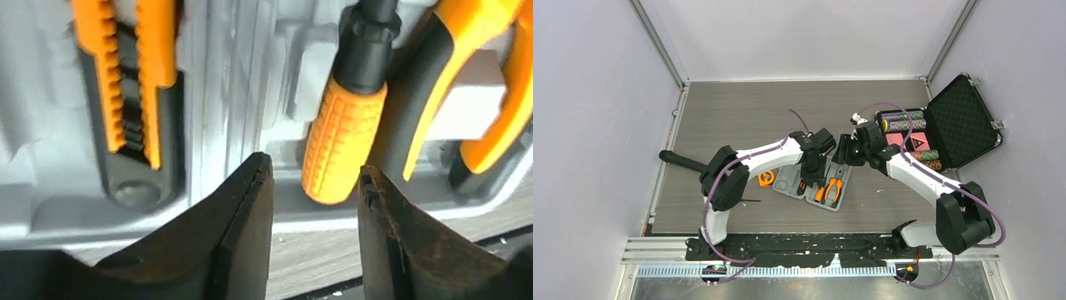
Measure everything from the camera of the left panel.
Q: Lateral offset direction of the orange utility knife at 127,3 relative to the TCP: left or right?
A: left
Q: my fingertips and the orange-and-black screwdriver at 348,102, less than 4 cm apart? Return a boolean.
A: true
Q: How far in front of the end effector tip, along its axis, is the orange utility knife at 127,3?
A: approximately 21 mm
